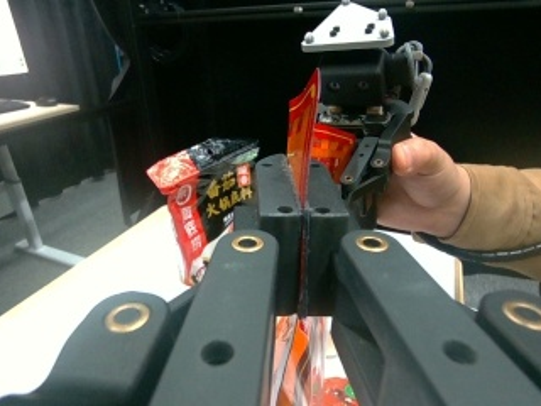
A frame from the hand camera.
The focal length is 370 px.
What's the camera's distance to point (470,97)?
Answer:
1.045 m
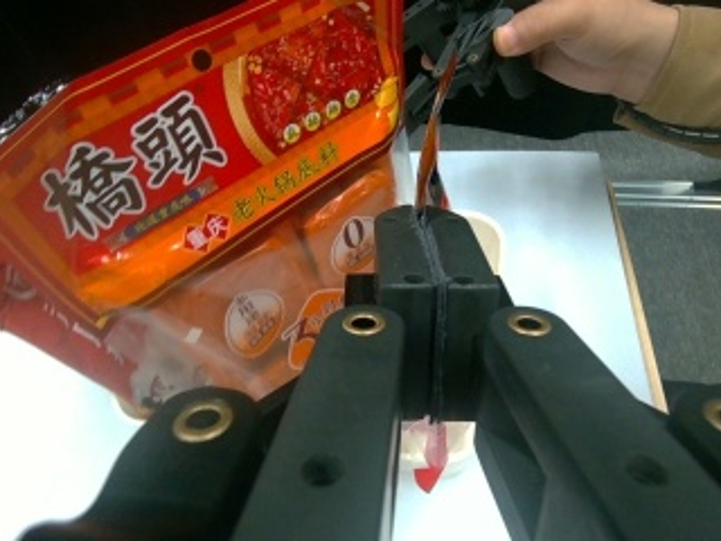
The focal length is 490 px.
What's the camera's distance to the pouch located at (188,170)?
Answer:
0.199 m
